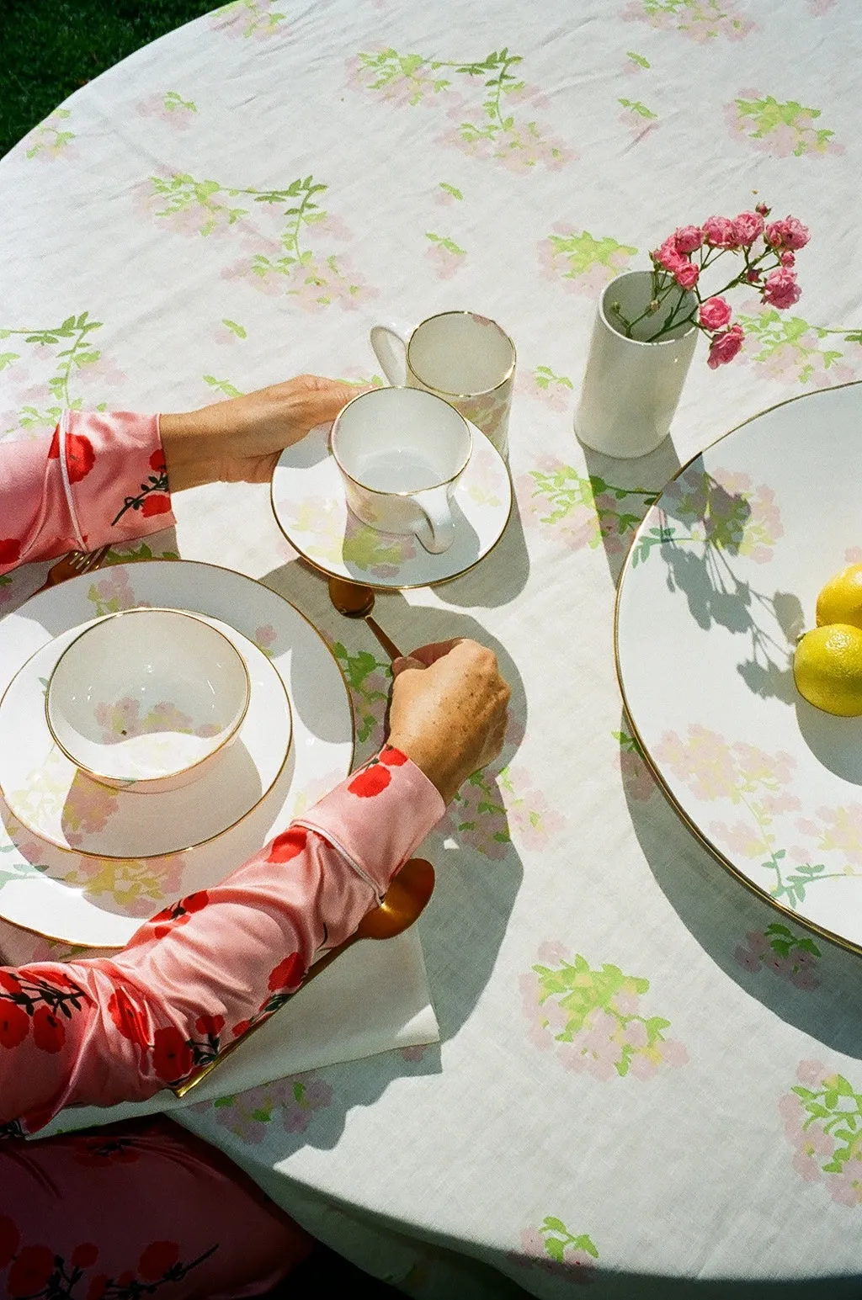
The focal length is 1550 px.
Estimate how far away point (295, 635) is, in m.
0.960
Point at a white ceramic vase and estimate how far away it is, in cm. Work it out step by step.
Pixel: (633, 371)
Endpoints: (616, 455), (651, 273)
Size in pixels = sqrt((651 - 616)**2 + (455 - 273)**2) = 185 px
Actual size ~ 12.2 cm
Distance = focal length * actual size / size in pixels = 1550 * 12.2 / 185 = 102.2 cm
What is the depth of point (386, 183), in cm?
118.0
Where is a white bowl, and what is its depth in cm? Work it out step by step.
Pixel: (147, 699)
Endpoints: (48, 725), (246, 671)
Size in pixels = sqrt((246 - 48)**2 + (725 - 671)**2) = 205 px
Actual size ~ 12.3 cm
Distance = focal length * actual size / size in pixels = 1550 * 12.3 / 205 = 93.0 cm
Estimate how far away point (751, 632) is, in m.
0.992
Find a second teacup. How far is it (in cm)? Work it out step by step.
Pixel: (402, 462)
Endpoints: (376, 389), (434, 553)
Size in pixels = sqrt((434 - 376)**2 + (553 - 389)**2) = 174 px
Actual size ~ 11.0 cm
Distance = focal length * actual size / size in pixels = 1550 * 11.0 / 174 = 98.0 cm
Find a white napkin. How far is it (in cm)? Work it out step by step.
Pixel: (308, 1031)
Endpoints: (35, 1137), (425, 977)
Size in pixels = sqrt((425 - 35)**2 + (1137 - 977)**2) = 422 px
Actual size ~ 24.6 cm
Distance = focal length * actual size / size in pixels = 1550 * 24.6 / 422 = 90.4 cm
